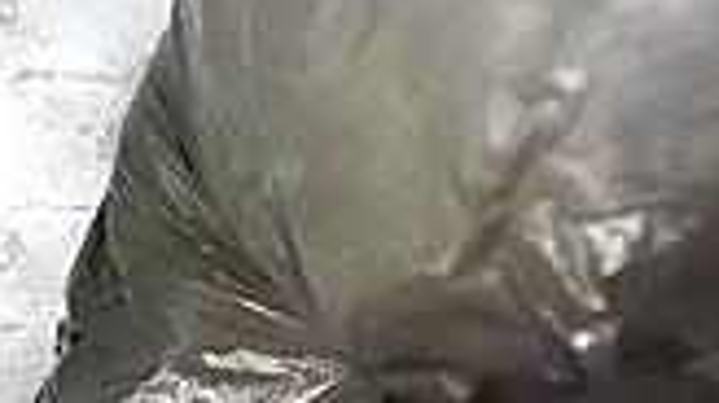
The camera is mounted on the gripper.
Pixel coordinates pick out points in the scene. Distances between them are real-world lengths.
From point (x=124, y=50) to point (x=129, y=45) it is 0.4 cm.
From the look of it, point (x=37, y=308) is 25.3 cm from the camera.
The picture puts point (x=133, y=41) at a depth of 23.7 cm.
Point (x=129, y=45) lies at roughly 23.7 cm from the camera.
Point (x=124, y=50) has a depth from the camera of 23.6 cm.
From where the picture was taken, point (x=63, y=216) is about 24.5 cm away.
